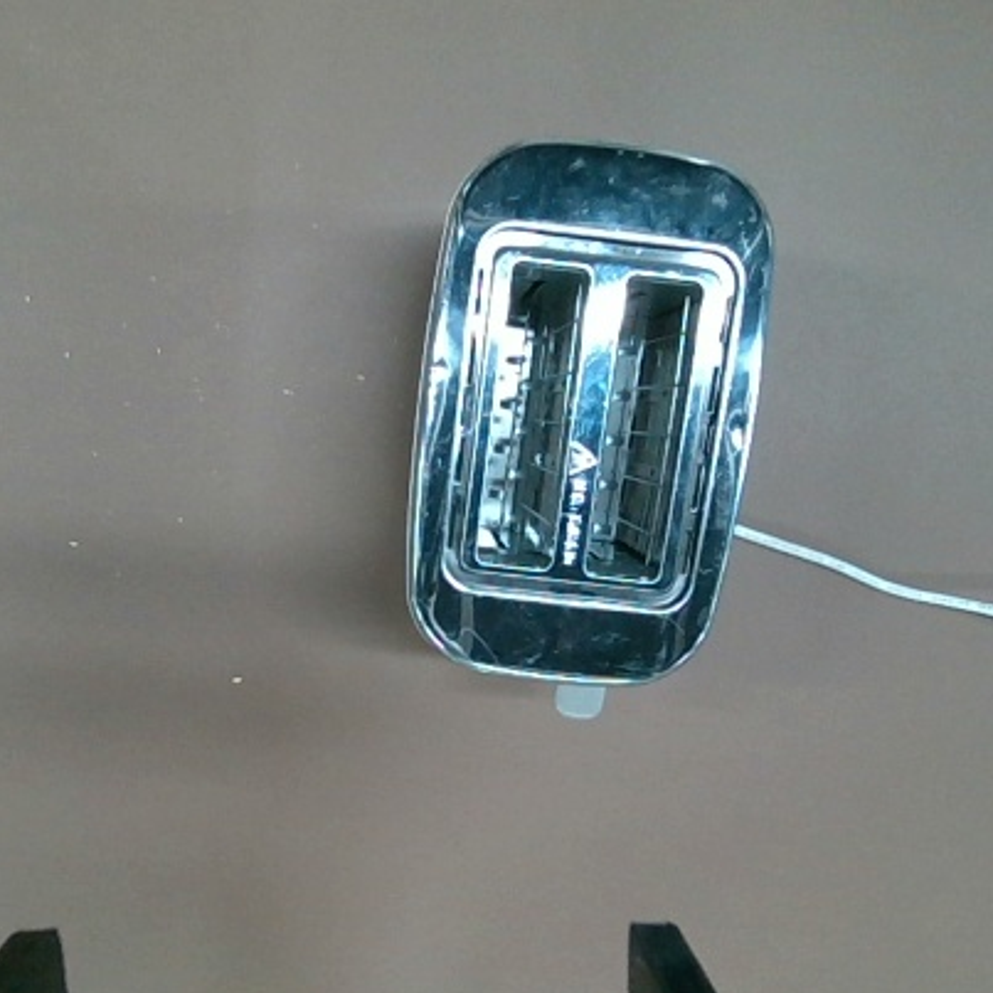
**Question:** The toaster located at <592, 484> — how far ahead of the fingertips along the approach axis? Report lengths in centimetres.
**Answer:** Approx. 29.3 cm.

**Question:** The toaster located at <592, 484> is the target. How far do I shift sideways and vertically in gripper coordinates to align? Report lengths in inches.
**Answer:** 3.9 in to the right, 3.1 in up.

